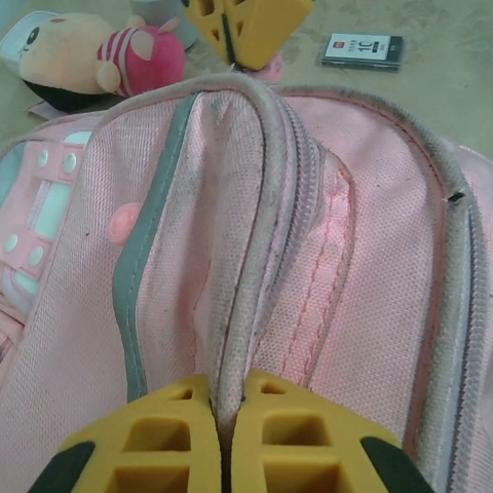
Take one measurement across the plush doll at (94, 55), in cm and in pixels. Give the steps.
True span ~ 16.9 cm
Opposite edges: (20, 76), (173, 34)
Span in pixels = sqrt((173 - 20)**2 + (76 - 34)**2) = 159 px
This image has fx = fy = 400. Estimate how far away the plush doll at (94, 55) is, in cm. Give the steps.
Depth = focal length * true span / span in pixels = 400 * 16.9 / 159 = 42.5 cm
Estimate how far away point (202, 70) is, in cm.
49.9
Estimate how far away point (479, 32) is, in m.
0.458
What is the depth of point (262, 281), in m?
0.090
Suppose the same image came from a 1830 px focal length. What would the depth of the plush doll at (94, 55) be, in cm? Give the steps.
Depth = focal length * true span / span in pixels = 1830 * 16.9 / 159 = 194.5 cm
